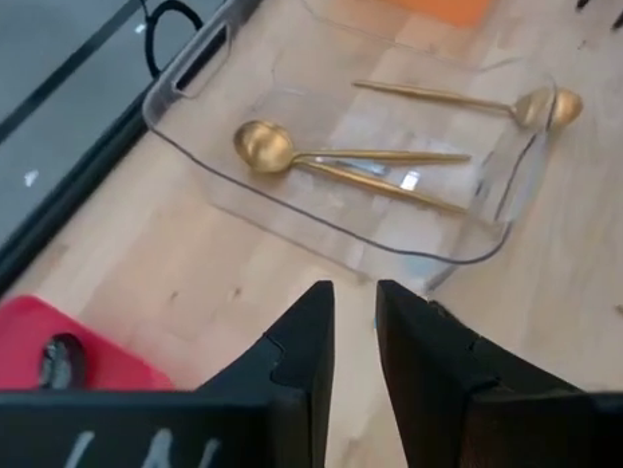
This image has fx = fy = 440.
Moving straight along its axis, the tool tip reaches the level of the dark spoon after 0.16 meters.
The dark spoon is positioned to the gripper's left.
